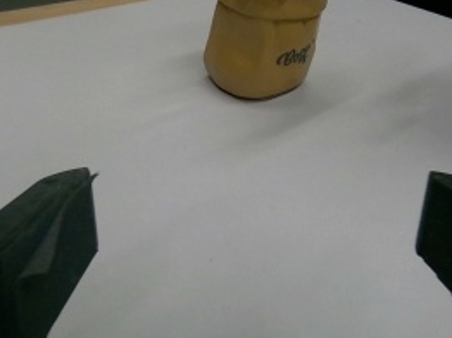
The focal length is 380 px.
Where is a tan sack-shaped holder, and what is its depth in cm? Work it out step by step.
Position in the image: (261, 43)
Edge pixels: (213, 19), (314, 41)
Span in the image = √((314 - 213)² + (41 - 19)²) = 103 px
True span ≈ 7.3 cm
Depth = focal length × true span / span in the image = 380 × 7.3 / 103 = 26.9 cm
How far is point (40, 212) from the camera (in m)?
0.07
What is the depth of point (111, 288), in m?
0.15
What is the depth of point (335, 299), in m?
0.16
